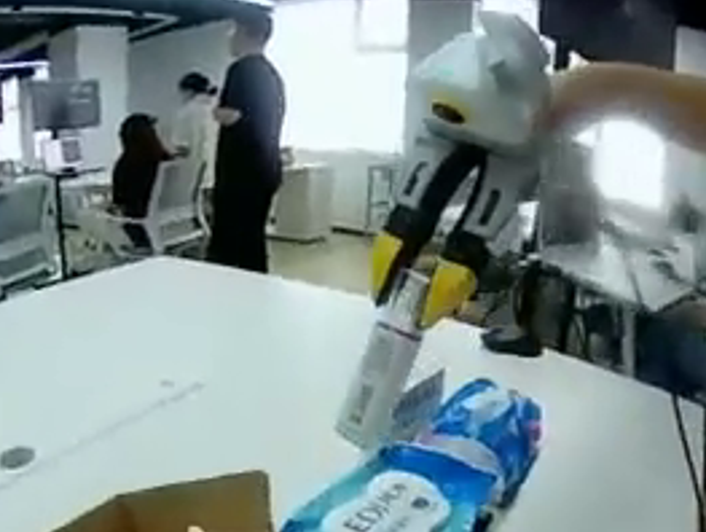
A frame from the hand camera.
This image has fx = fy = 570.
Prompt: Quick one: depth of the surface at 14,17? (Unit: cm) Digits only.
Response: 458.5

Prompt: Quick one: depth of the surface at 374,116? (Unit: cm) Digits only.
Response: 492.8

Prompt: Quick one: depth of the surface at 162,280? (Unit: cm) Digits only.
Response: 108.7

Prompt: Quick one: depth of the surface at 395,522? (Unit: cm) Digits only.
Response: 36.8

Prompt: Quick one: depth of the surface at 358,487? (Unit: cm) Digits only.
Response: 41.0

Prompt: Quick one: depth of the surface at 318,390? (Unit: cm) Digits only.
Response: 64.8

